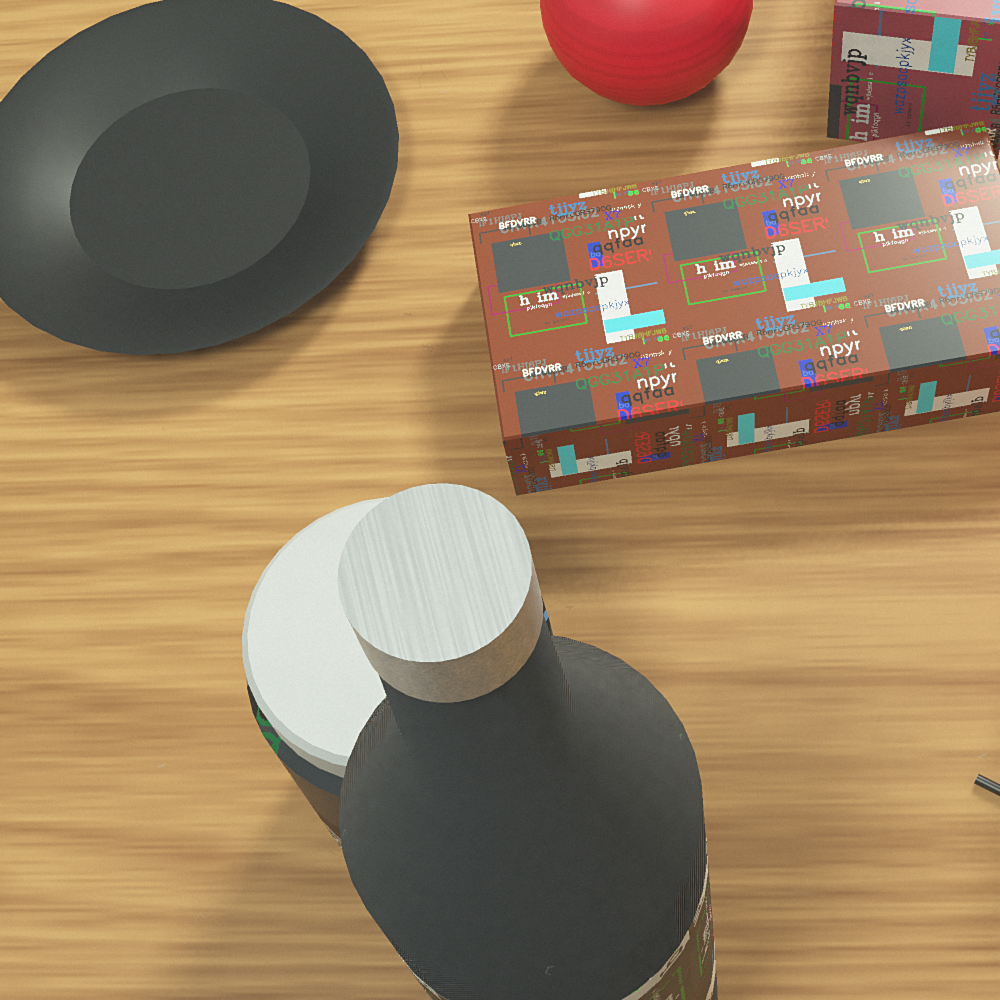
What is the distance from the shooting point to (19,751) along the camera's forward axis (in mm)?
606

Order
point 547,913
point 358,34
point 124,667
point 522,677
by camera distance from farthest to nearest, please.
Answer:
point 358,34
point 124,667
point 547,913
point 522,677

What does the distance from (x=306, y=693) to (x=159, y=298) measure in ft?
0.798

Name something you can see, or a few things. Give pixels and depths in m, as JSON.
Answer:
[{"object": "box", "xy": [744, 308], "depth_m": 0.602}, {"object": "plate", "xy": [189, 173], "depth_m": 0.701}]

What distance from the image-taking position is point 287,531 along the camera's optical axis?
631 millimetres

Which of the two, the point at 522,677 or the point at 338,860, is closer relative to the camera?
the point at 522,677

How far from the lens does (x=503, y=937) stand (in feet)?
1.168

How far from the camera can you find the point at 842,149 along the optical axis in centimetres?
62.5

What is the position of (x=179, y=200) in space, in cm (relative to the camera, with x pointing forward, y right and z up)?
(69.6, -12.1, 11.3)

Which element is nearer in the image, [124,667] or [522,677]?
[522,677]

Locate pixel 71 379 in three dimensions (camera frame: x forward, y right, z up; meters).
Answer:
(0.670, -0.156, 0.044)

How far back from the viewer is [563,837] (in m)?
0.341

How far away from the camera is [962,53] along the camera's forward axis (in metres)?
0.619

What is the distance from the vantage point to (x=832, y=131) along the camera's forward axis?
2.208 ft

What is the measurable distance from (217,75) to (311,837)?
30.9 cm

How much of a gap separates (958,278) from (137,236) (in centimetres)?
30.0

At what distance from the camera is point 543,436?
1.942 ft

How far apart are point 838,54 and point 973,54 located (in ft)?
0.150
